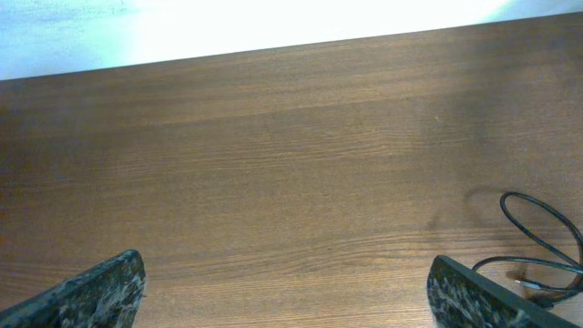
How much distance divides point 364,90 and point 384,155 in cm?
13.1

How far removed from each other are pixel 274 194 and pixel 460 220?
28.6 cm

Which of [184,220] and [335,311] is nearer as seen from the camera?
[335,311]

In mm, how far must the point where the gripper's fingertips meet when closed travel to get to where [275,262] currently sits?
363

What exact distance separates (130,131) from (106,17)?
19.6 centimetres

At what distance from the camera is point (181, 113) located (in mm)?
551

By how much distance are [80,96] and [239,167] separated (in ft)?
1.217

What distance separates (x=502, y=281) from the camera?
0.407m

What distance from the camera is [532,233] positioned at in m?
0.426

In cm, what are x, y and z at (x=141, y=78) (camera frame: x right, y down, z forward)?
(-30.1, -17.2, 58.8)

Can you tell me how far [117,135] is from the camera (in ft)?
1.789

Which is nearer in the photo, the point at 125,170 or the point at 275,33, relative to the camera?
the point at 125,170

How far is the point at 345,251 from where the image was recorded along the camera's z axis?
1.438ft

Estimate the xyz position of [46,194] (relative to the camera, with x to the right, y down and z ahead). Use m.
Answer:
(-0.429, 0.052, 0.512)

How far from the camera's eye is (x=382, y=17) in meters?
0.543

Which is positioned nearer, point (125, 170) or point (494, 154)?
point (494, 154)

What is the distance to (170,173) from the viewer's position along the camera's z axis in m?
0.508

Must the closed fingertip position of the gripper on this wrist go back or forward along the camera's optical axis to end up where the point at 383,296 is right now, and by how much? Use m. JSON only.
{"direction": "forward", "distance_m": 0.317}

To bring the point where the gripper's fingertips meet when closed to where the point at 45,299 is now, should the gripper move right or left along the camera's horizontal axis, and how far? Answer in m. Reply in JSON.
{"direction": "left", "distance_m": 0.052}

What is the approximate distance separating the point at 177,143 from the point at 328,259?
328mm

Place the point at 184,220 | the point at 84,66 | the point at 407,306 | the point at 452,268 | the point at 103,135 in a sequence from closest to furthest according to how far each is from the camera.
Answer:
1. the point at 452,268
2. the point at 407,306
3. the point at 184,220
4. the point at 103,135
5. the point at 84,66

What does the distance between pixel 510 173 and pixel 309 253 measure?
0.341m

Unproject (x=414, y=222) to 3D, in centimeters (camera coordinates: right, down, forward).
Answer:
(18.5, 8.8, 44.6)

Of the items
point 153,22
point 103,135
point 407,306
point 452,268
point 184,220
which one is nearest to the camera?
point 452,268

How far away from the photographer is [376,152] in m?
0.493

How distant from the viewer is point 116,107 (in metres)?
0.568

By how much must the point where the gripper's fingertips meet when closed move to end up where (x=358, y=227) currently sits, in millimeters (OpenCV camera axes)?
(102, 62, 355)
